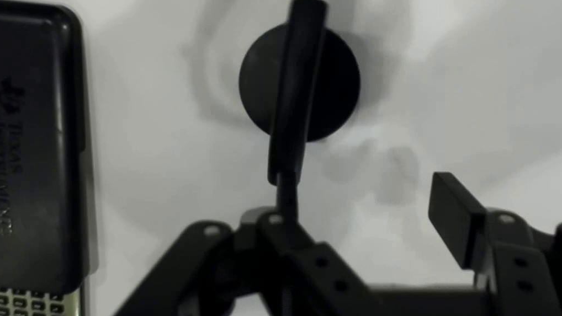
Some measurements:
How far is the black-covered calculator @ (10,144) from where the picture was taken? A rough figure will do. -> 10 inches
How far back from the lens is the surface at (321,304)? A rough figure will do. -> 3 inches
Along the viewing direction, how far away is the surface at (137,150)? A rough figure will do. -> 11 inches
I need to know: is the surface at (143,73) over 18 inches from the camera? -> no
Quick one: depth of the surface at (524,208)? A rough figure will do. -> 10 inches
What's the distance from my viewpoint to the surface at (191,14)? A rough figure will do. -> 9 inches
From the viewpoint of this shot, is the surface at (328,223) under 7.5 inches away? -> no
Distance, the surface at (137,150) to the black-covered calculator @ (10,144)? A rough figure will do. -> 3 inches
